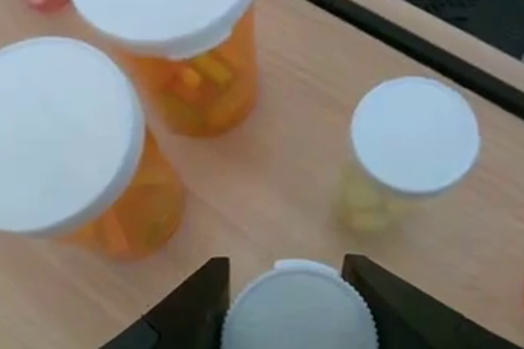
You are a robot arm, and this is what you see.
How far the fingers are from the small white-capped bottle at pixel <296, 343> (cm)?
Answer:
~2.6 cm
